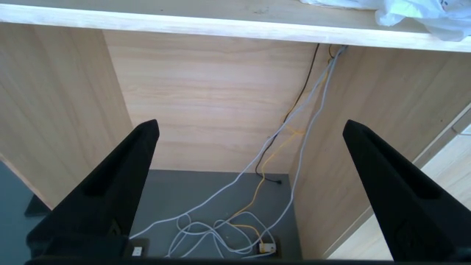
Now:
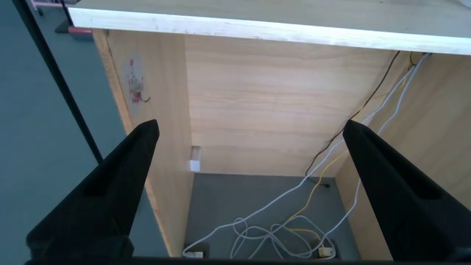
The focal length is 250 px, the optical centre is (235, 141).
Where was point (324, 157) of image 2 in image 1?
[272, 153]
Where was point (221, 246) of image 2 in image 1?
[162, 239]
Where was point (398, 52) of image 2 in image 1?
[318, 45]
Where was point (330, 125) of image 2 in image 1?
[269, 120]
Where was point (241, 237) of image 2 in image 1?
[182, 232]
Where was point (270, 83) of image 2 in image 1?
[199, 78]
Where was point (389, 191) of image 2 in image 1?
on the gripper
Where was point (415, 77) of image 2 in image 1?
[337, 70]
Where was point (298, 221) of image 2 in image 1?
[243, 217]
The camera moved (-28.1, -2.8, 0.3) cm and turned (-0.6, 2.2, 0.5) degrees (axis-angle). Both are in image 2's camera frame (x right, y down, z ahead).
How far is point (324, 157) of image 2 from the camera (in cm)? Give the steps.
Same point in image 1: (272, 153)
Lens distortion: small
With the camera's turn undone = (272, 153) rotated by (0.6, -2.2, -0.5) degrees = (262, 150)
Disparity in x = 262 - 324 = -62 px
Pixels from centre = 262 - 235 = 27 px
Depth = (focal length · move right - pixels from centre · move ahead) / disparity = (250 · (-28.1) - 27 · 0.3) / (-62) = (-7025 - 8.1) / (-62) = -7033.1 / (-62) = 113.4 cm
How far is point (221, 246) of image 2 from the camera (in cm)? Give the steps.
Same point in image 1: (162, 239)
Lens distortion: small
With the camera's turn undone = (162, 239) rotated by (0.6, -2.2, -0.5) degrees = (153, 238)
Disparity in x = 153 - 221 = -68 px
Pixels from centre = 153 - 235 = -82 px
Depth = (focal length · move right - pixels from centre · move ahead) / disparity = (250 · (-28.1) - (-82) · 0.3) / (-68) = (-7025 - (-24.6)) / (-68) = -7000.4 / (-68) = 102.9 cm
